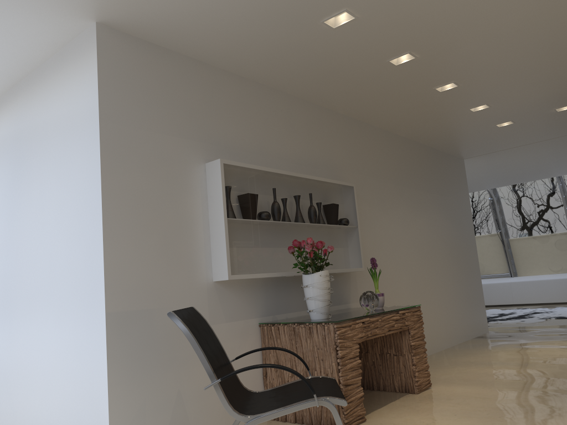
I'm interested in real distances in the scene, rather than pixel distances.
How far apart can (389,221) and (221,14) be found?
349 centimetres

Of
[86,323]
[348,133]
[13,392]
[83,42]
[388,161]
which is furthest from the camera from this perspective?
[388,161]

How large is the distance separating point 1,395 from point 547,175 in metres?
10.7

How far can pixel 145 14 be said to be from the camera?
327 centimetres

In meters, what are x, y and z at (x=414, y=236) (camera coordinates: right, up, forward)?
(1.73, -0.32, 6.47)

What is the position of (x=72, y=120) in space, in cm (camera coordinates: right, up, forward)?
(-148, 64, 345)

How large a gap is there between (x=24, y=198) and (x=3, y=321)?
104cm

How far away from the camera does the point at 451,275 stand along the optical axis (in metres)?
7.20

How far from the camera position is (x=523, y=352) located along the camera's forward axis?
5.86 metres

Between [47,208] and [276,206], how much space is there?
1.77 metres

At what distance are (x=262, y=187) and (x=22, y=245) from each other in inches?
76.6

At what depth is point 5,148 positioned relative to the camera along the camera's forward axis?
4.21 metres

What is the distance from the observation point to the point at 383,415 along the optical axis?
3735mm

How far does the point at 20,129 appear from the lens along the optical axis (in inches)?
158

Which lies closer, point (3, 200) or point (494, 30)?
point (494, 30)

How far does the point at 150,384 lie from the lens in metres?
3.18

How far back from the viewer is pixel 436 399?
13.4ft

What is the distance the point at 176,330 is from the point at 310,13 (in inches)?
94.4

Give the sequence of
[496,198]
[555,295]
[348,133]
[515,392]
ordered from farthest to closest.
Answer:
[496,198] → [555,295] → [348,133] → [515,392]

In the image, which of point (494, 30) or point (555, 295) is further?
point (555, 295)

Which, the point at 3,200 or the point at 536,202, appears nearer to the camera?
the point at 3,200

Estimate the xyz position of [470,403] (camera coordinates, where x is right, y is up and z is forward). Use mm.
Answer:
(1467, -1498, 3844)

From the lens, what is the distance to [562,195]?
38.5 ft
